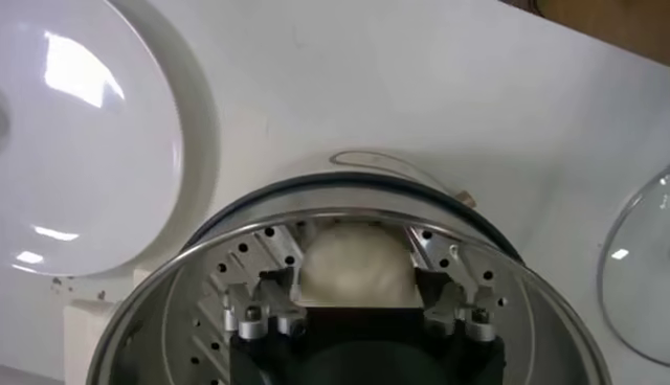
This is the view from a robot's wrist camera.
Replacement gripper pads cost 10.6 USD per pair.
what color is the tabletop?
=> White
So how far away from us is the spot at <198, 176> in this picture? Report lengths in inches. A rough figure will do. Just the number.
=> 15
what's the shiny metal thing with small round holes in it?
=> A steamer basket
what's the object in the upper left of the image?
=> It's a round white plate.
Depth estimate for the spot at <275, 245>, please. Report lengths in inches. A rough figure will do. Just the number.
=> 10
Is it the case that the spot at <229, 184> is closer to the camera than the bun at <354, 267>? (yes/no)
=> No
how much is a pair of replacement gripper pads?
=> A pair costs 10.6 USD.
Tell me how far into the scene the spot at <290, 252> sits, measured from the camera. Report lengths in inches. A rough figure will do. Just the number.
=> 10
